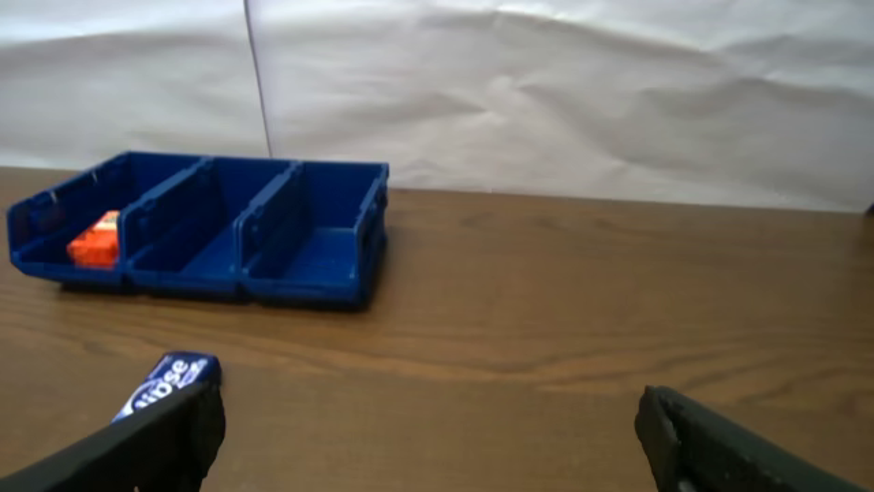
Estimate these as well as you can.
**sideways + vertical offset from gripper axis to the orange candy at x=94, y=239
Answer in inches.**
Left: 12.2 in and down: 4.2 in.

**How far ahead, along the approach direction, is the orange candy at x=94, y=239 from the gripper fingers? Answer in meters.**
Approximately 0.276 m.

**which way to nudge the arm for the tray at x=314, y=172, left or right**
Left.

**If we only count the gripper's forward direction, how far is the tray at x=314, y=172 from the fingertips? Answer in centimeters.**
Approximately 38.6 cm.

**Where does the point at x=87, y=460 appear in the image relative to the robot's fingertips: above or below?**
Below.

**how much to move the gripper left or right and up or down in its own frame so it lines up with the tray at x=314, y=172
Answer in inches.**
Left: 5.3 in and down: 3.2 in.

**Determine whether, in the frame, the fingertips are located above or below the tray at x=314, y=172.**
Below.

